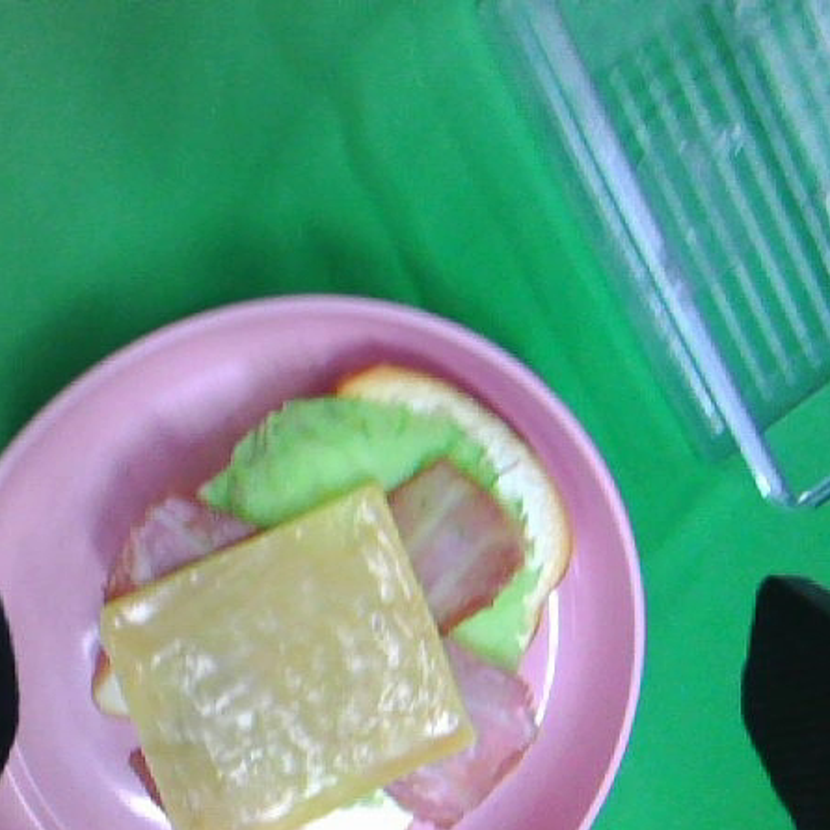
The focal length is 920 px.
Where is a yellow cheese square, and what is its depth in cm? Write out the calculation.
Location: (281, 669)
Edges: (141, 748), (430, 618)
Apparent size = √((430 − 141)² + (748 − 618)²) = 317 px
True size ≈ 8.8 cm
Distance = focal length × true size ÷ apparent size = 920 × 8.8 ÷ 317 = 25.5 cm
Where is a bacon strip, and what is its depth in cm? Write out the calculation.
Location: (451, 786)
Edges: (436, 824), (498, 669)
Apparent size = √((498 − 436)² + (824 − 669)²) = 167 px
True size ≈ 4.9 cm
Distance = focal length × true size ÷ apparent size = 920 × 4.9 ÷ 167 = 27.0 cm
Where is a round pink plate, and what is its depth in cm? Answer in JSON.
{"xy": [153, 419], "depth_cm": 27.2}
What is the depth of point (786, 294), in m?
0.33
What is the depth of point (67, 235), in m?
0.27
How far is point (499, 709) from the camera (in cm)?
27.8
